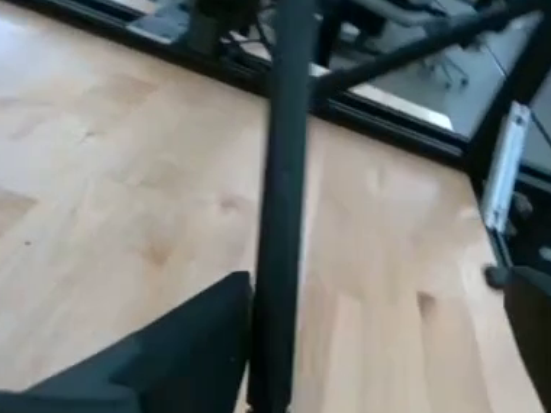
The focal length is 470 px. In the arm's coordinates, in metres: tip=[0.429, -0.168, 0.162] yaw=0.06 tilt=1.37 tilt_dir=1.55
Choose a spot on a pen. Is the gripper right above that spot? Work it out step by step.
Pen: pixel (279, 226)
Going straight down, the gripper lands: below the picture
Error right in the picture ~ -0.026 m
Error up in the picture ~ -0.004 m
Picture right, in the arm's axes = (cos(yaw), sin(yaw)) = (cos(0.06), sin(0.06)) = (0.998, 0.060)
Picture up, in the arm's axes = (-sin(yaw), cos(yaw)) = (-0.060, 0.998)
Move = error right * picture right + error up * picture up = -0.026 * (0.998, 0.060) + (-0.004) * (-0.060, 0.998) = (-0.026, -0.006) m
Goal = tip + move = (0.429, -0.168) + (-0.026, -0.006) = (0.403, -0.174) m
Length of the move = sqrt((-0.026)**2 + (-0.006)**2) = 0.027 m
Lined up (within 0.02 m)? 0.027 >= 0.02, so no
